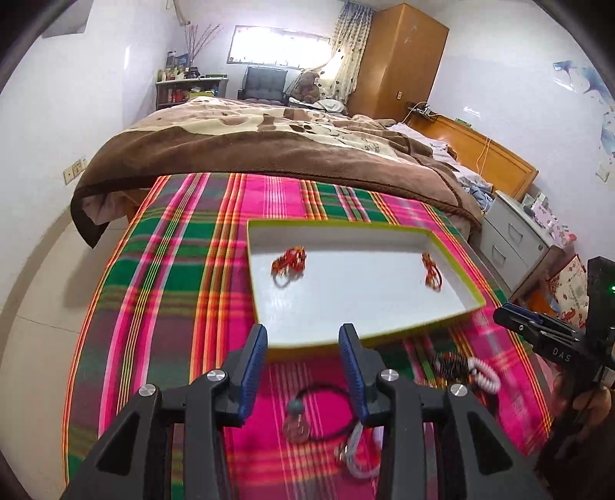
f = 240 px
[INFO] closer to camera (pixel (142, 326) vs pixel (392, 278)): Pixel (142, 326)
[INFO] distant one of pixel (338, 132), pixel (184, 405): Pixel (338, 132)
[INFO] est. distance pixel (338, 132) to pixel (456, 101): 1.484 metres
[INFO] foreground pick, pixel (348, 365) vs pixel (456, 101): Pixel (348, 365)
